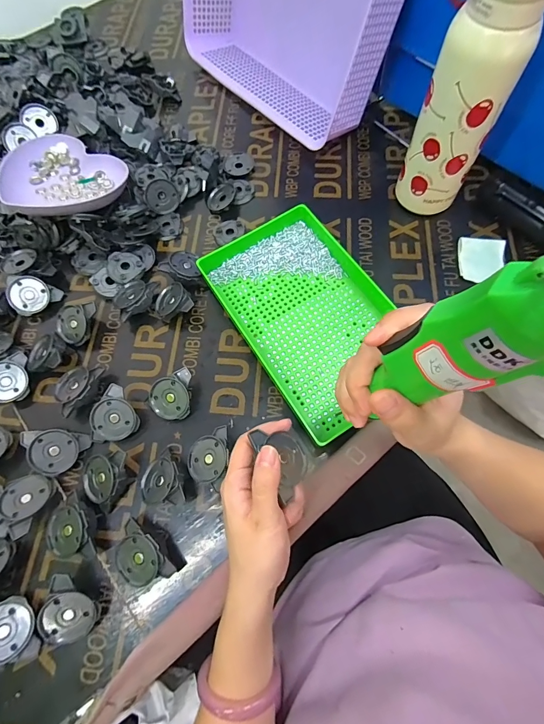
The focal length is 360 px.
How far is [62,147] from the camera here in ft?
1.481

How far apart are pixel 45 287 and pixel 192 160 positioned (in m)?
0.260

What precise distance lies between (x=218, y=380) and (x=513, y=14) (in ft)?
1.306

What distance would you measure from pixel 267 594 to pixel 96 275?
1.232 feet

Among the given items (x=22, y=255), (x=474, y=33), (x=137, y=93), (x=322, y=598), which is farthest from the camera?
(x=137, y=93)

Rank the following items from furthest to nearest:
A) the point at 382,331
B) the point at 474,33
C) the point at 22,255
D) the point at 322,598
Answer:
the point at 22,255 > the point at 322,598 > the point at 474,33 > the point at 382,331

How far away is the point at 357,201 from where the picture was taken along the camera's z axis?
0.467 meters

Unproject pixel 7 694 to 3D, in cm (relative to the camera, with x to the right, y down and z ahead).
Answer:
(-21.8, 27.3, 30.4)

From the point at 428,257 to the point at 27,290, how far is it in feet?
1.569

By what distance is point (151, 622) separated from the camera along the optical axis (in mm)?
318

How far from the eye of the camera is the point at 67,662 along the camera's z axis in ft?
1.011

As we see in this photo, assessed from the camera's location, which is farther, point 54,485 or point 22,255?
point 22,255

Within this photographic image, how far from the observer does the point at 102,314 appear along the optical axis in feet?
1.429

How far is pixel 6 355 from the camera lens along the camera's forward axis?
1.280 feet

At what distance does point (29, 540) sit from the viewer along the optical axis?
345 mm

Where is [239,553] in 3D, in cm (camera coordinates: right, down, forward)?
(-2.4, 14.3, 27.2)

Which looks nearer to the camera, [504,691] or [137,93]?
[504,691]

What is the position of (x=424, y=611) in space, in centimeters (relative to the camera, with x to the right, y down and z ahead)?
(12.5, 20.3, 29.7)

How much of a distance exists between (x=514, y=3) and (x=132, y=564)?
21.41 inches

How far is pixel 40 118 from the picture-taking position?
470mm

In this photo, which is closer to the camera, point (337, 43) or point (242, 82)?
point (337, 43)

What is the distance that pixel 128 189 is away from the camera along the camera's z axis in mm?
456

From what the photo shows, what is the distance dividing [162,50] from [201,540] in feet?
2.430
